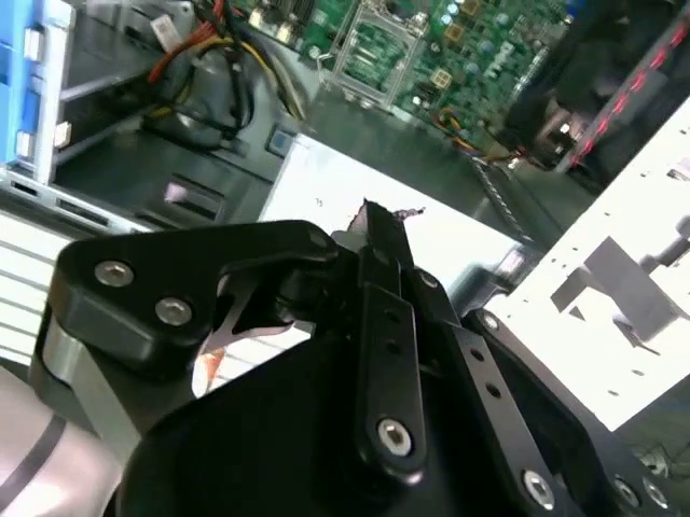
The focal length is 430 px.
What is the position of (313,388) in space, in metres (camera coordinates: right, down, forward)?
(-0.005, 0.023, 0.075)

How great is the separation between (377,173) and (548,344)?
0.36m

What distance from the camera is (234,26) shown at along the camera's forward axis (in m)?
0.29

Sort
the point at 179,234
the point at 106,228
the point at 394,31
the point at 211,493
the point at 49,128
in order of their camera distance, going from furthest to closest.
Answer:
the point at 394,31, the point at 106,228, the point at 49,128, the point at 179,234, the point at 211,493

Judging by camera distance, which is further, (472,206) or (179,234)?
(472,206)

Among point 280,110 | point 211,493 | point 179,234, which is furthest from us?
point 280,110

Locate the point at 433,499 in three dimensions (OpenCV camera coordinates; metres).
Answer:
(0.014, 0.038, 0.065)

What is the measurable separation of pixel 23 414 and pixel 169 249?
0.46 meters

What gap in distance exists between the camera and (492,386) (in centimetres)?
8.5

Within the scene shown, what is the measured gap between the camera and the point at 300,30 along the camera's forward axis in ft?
0.97

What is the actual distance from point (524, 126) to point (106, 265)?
256 mm

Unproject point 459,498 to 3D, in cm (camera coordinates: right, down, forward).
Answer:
(1.9, 3.9, 6.7)

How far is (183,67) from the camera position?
30.6cm

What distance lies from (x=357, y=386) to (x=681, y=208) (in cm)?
42.7

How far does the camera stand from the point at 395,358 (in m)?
0.08

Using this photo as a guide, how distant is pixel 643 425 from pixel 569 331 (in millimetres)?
1783

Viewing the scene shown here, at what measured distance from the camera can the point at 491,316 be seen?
121mm

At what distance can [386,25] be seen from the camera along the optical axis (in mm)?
297

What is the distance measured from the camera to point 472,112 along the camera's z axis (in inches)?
12.93

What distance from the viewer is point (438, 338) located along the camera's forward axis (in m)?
0.10

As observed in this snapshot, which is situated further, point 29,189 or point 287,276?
point 29,189

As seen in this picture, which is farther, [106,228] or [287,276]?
[106,228]
